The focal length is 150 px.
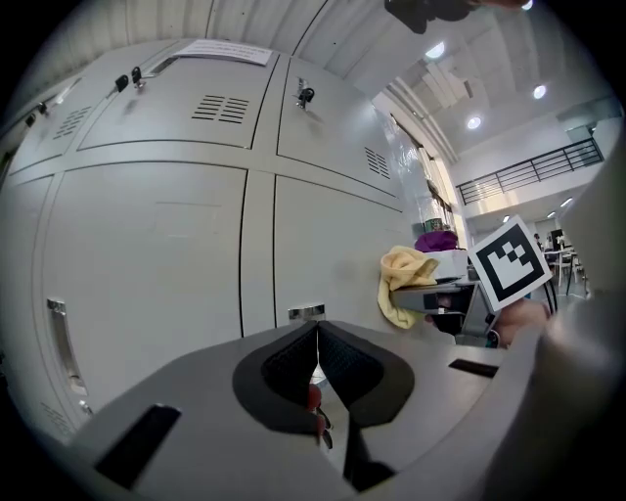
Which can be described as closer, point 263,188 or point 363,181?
point 263,188

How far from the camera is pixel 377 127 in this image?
313mm

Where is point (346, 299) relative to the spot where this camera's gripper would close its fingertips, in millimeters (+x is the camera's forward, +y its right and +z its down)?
(64, 32, 8)

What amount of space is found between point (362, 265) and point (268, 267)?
0.124m

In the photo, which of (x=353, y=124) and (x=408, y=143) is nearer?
(x=353, y=124)

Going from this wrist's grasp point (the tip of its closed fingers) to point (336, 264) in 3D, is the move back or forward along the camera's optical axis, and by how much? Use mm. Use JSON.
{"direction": "forward", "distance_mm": 65}

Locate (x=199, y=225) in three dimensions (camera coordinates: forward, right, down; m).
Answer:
(0.110, -0.102, -0.022)

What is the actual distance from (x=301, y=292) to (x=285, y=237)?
2.32 inches

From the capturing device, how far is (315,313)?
15.1 cm

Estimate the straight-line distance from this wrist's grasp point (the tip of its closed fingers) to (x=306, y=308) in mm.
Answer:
42

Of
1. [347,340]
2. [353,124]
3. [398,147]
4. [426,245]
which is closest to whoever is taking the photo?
[347,340]

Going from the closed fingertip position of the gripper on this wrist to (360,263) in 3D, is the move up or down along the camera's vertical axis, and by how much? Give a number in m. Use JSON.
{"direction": "up", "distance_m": 0.035}

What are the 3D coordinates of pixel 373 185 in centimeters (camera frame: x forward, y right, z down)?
(24.1, 10.5, -11.6)

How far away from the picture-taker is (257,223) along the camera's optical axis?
0.137 metres

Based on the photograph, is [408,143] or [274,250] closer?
[274,250]

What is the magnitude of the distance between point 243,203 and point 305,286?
10.5 centimetres

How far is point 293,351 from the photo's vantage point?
0.074 m

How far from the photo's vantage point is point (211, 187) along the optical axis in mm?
119

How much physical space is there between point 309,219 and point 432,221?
49.4cm

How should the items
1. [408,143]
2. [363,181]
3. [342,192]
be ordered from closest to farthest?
[342,192], [363,181], [408,143]

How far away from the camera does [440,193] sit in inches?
130.47

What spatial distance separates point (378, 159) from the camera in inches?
10.70

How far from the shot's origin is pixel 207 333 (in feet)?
0.328

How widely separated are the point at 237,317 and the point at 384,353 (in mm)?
117

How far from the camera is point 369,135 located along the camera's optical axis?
278 mm

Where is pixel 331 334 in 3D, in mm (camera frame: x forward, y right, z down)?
(87, 11, 54)

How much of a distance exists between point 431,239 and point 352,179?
30.0cm
